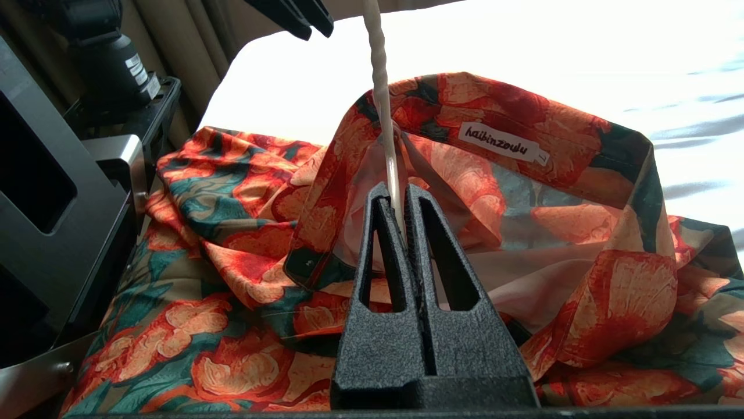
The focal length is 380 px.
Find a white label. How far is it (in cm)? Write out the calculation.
Location: (503, 142)
Edge pixels: (460, 128), (548, 158)
Size in the image = √((548 - 460)² + (158 - 128)²) = 93 px
Actual size ≈ 5.3 cm
Distance = focal length × actual size / size in the image = 380 × 5.3 / 93 = 21.7 cm
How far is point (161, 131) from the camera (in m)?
0.550
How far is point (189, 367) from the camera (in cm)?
22.8
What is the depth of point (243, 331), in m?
0.265
